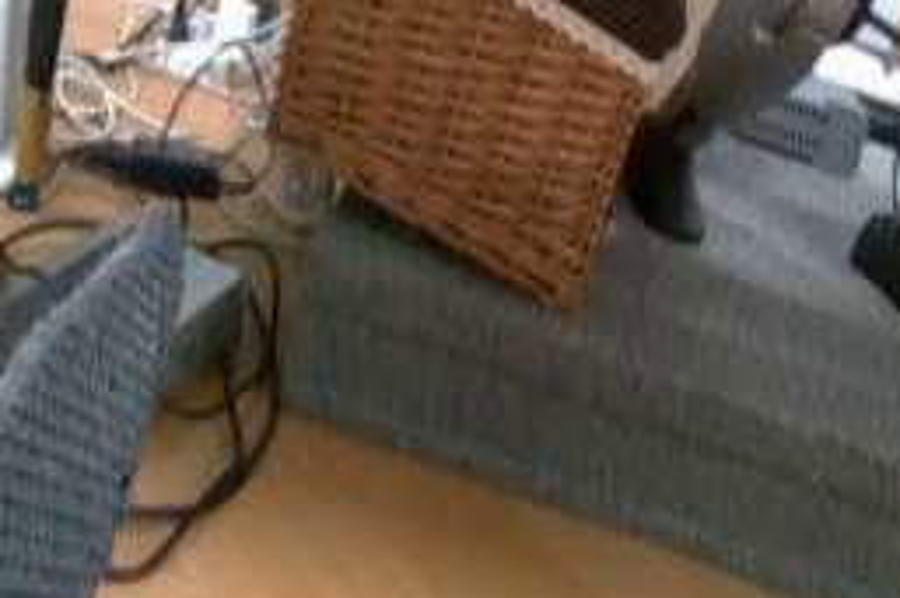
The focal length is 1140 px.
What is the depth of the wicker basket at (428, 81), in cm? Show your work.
Actual size ~ 28.5 cm
Edges: (296, 5), (615, 188)
Size in pixels = sqrt((615 - 296)**2 + (188 - 5)**2) = 368 px
Depth = focal length * actual size / size in pixels = 1140 * 28.5 / 368 = 88.3 cm
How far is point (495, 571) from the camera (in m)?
0.852
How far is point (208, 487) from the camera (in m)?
0.829
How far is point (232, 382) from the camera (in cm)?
94.2
